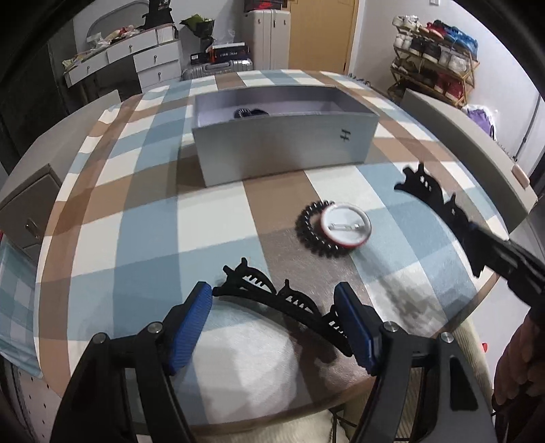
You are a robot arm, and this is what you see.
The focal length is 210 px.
When the point at column 196, row 272 and the point at column 401, row 232 are compared by camera distance, the farther is the point at column 401, row 232.
The real-world distance between the point at column 372, row 152 and the point at column 111, row 254 is approximately 12.5 inches.
The image puts the point at column 116, row 309 at a depth of 4.7 inches.
By my estimate, the point at column 228, row 341 is 4.6 inches from the camera.
Taking depth into account, the point at column 228, row 341 and the point at column 116, row 309 are 3.7 inches apart.
